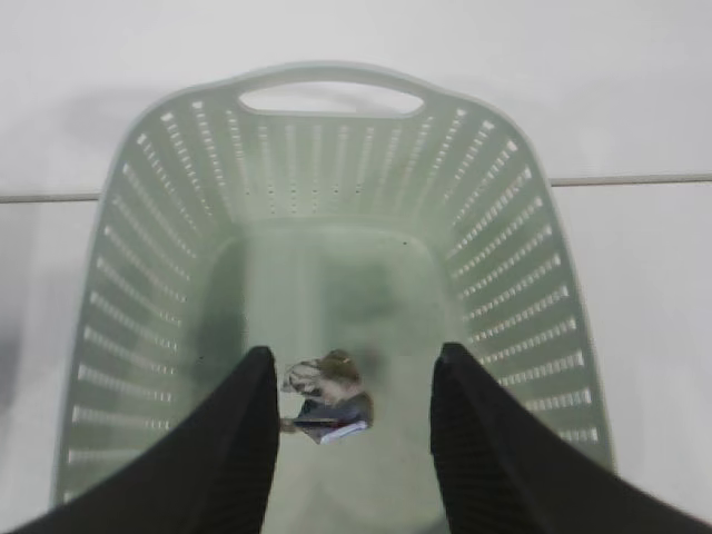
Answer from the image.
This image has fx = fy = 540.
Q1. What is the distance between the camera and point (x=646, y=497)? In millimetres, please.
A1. 66 mm from the camera.

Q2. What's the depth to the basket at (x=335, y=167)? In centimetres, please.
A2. The depth is 23.8 cm.

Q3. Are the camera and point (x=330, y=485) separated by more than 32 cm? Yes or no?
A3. No

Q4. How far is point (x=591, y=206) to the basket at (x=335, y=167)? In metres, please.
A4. That's roughly 0.144 m.

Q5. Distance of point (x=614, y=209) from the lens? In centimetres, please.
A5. Somewhere near 29.1 cm.

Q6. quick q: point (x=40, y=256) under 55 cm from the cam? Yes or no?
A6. Yes

